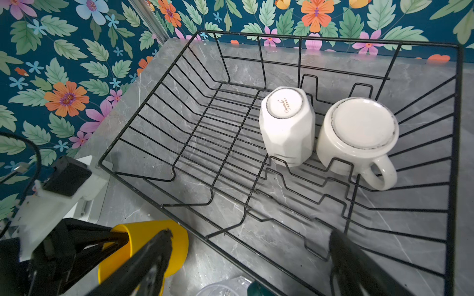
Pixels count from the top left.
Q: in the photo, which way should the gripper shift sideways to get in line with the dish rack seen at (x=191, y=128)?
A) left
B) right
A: A
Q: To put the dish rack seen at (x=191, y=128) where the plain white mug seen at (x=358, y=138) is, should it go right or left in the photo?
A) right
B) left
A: A
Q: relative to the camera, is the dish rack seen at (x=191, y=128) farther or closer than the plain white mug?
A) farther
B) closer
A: A
